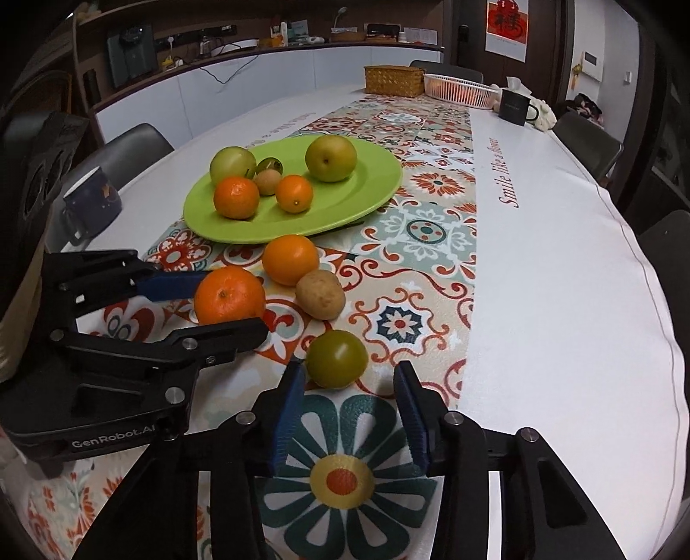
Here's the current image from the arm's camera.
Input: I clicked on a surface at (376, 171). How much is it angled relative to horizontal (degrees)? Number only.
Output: 19
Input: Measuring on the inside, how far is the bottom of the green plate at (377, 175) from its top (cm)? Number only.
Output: 1.6
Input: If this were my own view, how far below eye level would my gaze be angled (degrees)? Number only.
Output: 49
